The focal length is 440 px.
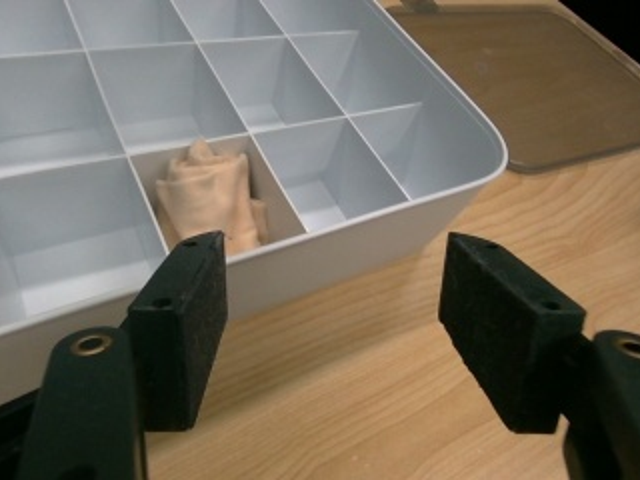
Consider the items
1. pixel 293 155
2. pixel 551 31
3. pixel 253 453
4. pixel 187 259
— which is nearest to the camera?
pixel 187 259

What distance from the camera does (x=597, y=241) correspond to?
1.110ft

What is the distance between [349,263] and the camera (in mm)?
225

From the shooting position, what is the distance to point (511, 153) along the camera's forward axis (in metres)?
0.37

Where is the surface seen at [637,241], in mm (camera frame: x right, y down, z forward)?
(247, 1, 352)

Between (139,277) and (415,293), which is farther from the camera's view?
(415,293)

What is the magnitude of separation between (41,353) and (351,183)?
182mm

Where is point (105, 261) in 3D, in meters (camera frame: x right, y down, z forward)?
(-0.111, 0.011, 0.217)

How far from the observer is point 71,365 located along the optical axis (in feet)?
0.20

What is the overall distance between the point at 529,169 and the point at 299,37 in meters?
0.21

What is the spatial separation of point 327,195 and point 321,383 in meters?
0.12

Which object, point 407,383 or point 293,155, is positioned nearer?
point 407,383

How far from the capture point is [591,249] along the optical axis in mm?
332

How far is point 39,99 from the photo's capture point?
0.750 feet

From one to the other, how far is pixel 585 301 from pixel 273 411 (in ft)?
0.74

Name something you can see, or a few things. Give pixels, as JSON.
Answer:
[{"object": "organiser tray", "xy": [431, 191]}]

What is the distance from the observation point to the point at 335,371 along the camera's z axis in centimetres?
22.3

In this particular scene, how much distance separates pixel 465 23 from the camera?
492mm
